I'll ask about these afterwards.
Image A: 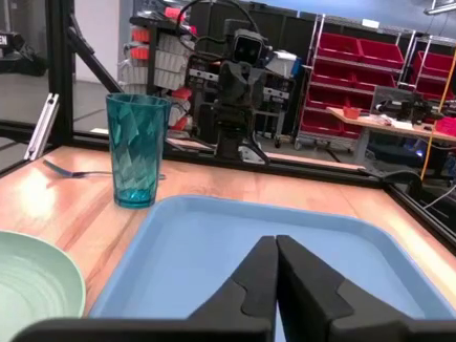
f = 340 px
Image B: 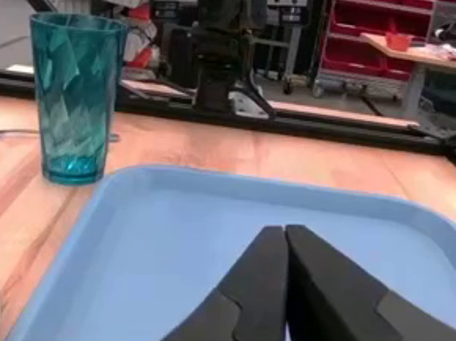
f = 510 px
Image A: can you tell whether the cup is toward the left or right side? Left
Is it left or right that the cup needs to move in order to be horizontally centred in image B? Right
